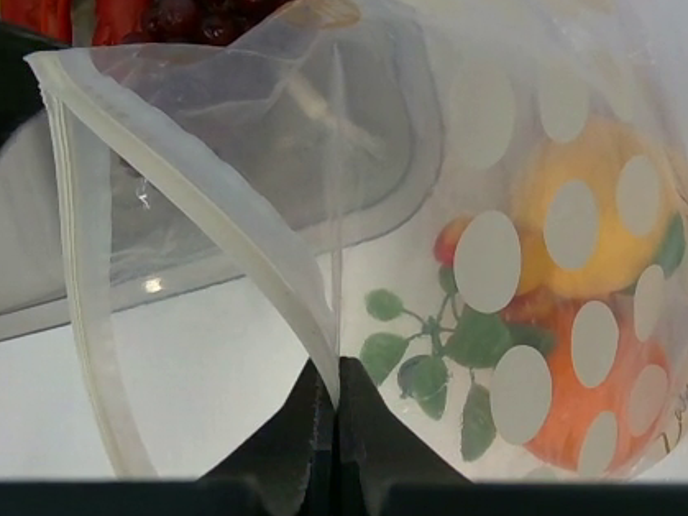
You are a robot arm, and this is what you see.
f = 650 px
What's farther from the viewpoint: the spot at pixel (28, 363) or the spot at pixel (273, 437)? The spot at pixel (28, 363) is deeper.
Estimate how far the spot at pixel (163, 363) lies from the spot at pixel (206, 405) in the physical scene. That's roughly 3.9 centimeters.
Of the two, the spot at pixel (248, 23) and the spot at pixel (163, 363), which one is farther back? The spot at pixel (163, 363) sits farther back.
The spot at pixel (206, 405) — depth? It's roughly 40.9 centimeters from the lens.
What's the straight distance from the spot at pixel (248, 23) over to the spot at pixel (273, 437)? Best guess: 28.4 centimeters.
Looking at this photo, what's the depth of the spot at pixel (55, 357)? Somewhere near 44.9 centimeters.
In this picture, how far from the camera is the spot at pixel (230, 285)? 39.5 centimeters.
